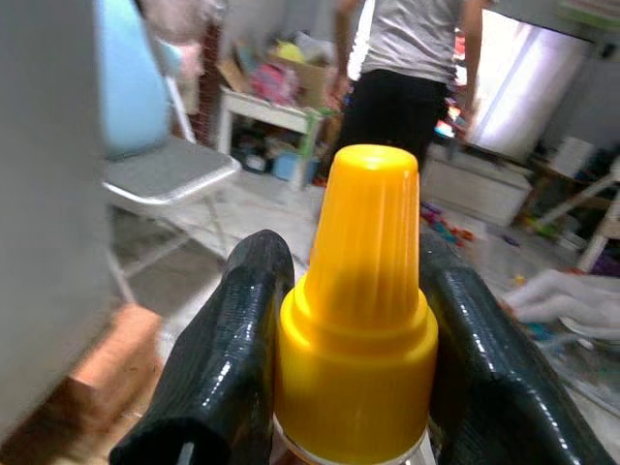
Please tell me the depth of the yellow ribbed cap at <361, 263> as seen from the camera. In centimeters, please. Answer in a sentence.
Along the camera's viewing axis, the yellow ribbed cap at <361, 263> is 6.0 cm out.
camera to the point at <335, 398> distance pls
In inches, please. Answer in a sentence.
The distance between the lens and the point at <335, 398> is 2.5 in.
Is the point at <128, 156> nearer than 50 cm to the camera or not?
No
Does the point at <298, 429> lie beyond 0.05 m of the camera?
Yes
